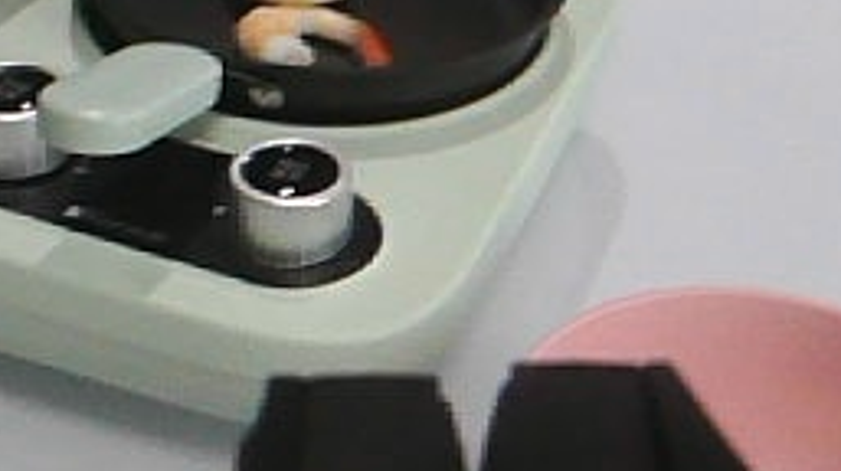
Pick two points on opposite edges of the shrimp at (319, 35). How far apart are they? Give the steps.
Actual span ≈ 4.7 cm
Edges: (237, 33), (384, 38)
Apparent span = √((384 − 237)² + (38 − 33)²) = 147 px
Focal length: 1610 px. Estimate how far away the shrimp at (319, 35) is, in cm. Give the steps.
Depth = focal length × actual span / apparent span = 1610 × 4.7 / 147 = 51.5 cm
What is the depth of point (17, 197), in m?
0.43
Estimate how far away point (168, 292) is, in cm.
40.1
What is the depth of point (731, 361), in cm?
41.3
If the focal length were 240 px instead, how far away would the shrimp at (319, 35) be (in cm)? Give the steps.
Depth = focal length × actual span / apparent span = 240 × 4.7 / 147 = 7.7 cm
